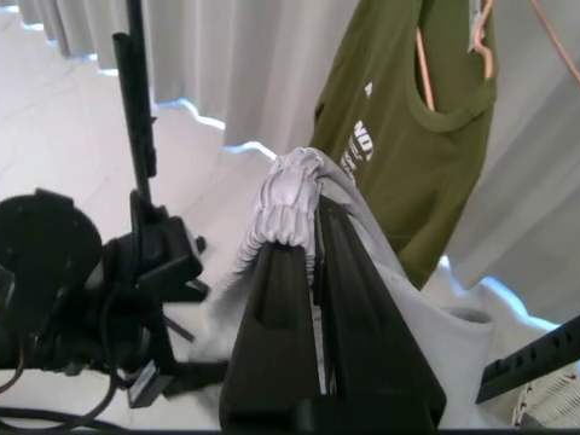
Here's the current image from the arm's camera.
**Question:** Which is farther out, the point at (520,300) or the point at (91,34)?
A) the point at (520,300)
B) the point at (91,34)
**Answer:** B)

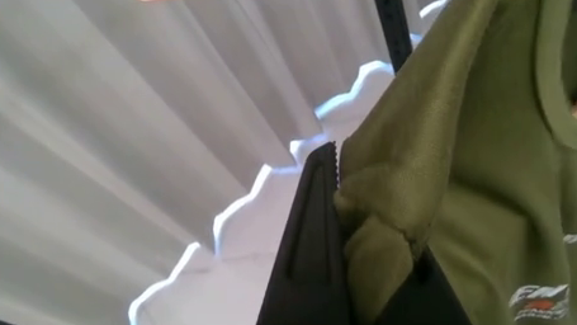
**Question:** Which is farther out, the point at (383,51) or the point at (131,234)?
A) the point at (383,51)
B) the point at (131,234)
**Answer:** A)

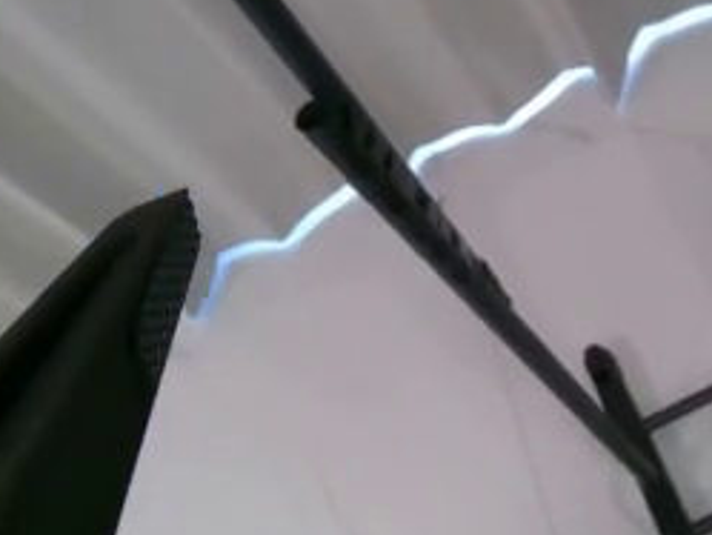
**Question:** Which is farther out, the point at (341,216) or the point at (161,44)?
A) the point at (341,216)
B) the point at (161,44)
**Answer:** A)

